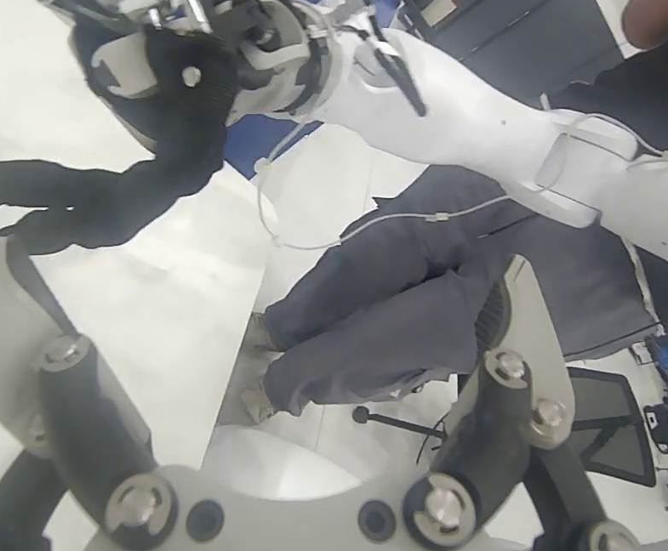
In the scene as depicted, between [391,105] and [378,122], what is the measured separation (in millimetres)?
20

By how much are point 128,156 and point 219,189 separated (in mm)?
130

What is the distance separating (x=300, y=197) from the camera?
1.85 m

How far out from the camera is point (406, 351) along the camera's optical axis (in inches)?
33.41

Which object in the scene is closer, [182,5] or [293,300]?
[182,5]

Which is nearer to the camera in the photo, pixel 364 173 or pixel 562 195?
pixel 562 195

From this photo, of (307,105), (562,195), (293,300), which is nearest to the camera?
(307,105)

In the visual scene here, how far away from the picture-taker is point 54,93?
0.41 meters

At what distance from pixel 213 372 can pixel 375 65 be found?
13.76 inches

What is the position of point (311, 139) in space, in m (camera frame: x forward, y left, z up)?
(2.094, 0.118, 0.717)

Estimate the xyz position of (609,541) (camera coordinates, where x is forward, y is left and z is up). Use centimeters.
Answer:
(7.6, -4.9, -4.7)

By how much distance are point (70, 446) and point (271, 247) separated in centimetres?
52.8

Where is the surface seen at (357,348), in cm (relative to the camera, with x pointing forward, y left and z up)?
(91.4, -5.1, -15.8)

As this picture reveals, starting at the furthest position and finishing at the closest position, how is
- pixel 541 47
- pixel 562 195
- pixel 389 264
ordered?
pixel 541 47 > pixel 389 264 > pixel 562 195

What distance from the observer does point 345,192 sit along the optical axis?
214.9 cm

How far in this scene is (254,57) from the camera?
7.17 inches

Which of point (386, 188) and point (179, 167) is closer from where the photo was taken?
point (179, 167)

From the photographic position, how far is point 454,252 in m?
0.78

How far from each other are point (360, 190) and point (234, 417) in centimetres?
147.8

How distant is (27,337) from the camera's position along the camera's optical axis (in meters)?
0.08

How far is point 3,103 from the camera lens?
0.36m

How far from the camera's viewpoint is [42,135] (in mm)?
386

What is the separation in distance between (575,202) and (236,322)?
0.41 metres
